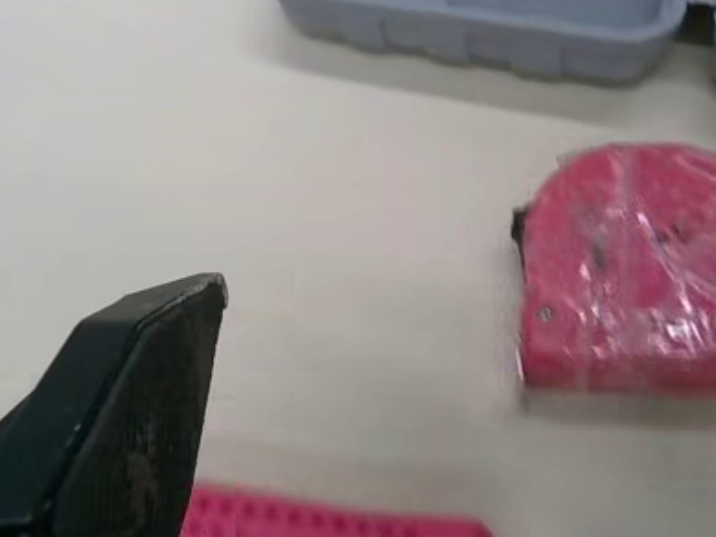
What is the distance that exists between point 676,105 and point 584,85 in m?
0.025

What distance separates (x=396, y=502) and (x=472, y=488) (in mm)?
16

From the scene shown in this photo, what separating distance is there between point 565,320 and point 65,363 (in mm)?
104

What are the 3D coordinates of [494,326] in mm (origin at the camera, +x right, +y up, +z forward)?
(32, -14, 169)

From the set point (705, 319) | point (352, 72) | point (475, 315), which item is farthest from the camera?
point (352, 72)

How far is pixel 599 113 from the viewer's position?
189 millimetres

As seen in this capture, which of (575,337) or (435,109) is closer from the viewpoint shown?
(575,337)

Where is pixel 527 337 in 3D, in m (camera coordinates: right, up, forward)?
(0.035, -0.014, 0.149)

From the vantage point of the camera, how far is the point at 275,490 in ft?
0.525

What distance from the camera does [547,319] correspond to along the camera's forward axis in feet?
0.490

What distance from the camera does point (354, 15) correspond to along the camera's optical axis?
201 millimetres

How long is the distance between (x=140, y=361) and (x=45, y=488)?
0.016 metres

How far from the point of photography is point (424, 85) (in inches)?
7.98

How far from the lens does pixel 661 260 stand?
0.495 ft

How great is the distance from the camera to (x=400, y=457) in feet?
0.523

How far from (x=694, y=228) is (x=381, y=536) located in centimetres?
9.2

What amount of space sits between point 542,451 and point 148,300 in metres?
0.100

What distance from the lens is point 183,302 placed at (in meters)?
0.087

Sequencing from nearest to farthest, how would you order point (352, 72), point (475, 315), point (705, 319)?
point (705, 319)
point (475, 315)
point (352, 72)

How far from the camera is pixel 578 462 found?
0.152 meters

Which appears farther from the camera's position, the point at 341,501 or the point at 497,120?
the point at 497,120

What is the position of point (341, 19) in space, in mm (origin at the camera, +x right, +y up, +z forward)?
(-4, 71, 204)

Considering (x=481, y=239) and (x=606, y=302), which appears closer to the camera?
(x=606, y=302)
